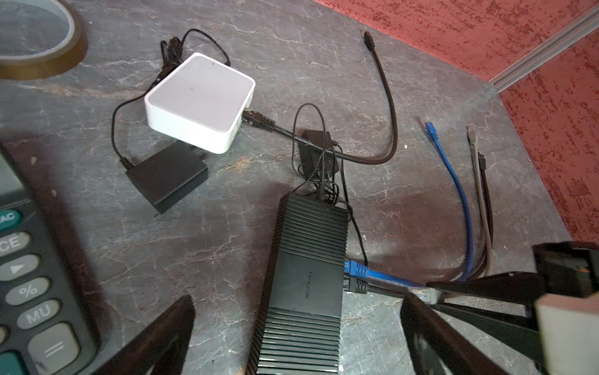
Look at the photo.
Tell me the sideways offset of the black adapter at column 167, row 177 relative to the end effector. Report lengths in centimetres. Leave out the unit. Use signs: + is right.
-10.2
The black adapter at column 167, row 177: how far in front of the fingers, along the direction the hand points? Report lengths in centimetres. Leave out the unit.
9.4
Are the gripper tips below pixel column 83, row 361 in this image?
no
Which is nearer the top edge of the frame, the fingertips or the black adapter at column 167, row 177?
the black adapter at column 167, row 177
